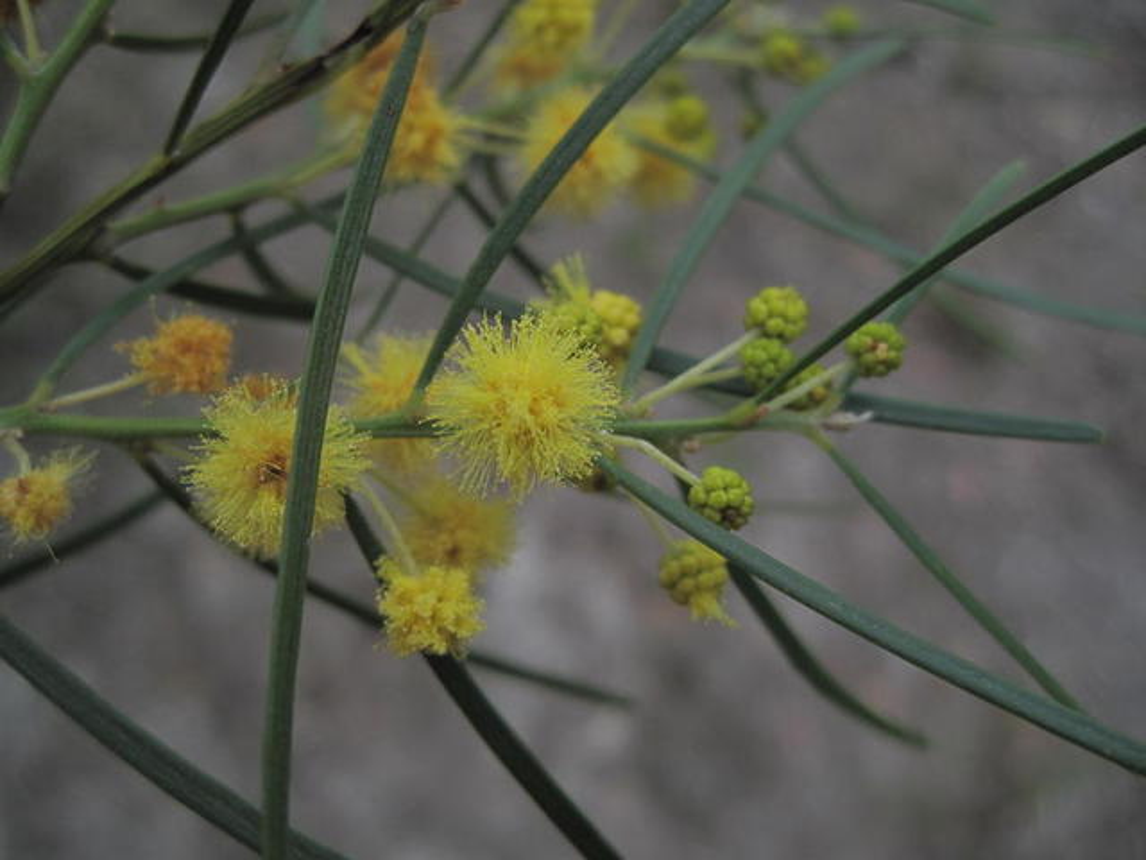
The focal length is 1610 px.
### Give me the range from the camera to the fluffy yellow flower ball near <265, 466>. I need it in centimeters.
about 9.4 centimeters

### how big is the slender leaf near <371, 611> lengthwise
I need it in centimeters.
about 4.0 centimeters

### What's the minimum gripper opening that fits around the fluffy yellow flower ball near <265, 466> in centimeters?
about 1.0 centimeters

